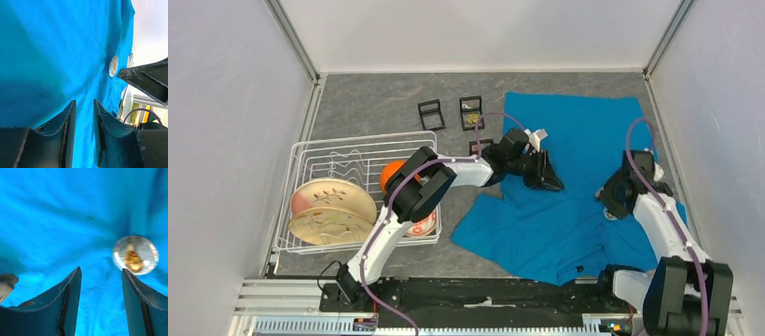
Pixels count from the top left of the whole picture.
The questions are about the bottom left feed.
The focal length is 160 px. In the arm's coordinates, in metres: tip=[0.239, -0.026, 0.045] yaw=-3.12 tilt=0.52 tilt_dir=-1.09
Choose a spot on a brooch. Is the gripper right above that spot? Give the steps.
Brooch: at (135, 254)
Where the gripper would land: (108, 258)
Gap right in the image ≈ 0.029 m
Gap up in the image ≈ 0.011 m
Image right, in the arm's axes = (cos(yaw), sin(yaw)) = (cos(-3.12), sin(-3.12)) = (-1.000, -0.022)
Image up, in the arm's axes = (-sin(yaw), cos(yaw)) = (0.022, -1.000)
Move = gap right × image right + gap up × image up = 0.029 × (-1.000, -0.022) + 0.011 × (0.022, -1.000) = (-0.029, -0.012) m
Goal = tip + move = (0.239, -0.026) + (-0.029, -0.012) = (0.210, -0.038) m
Distance to move = √((-0.029)² + (-0.012)²) = 0.031 m
Lined up (within 0.02 m)? 0.031 ≥ 0.02, so no
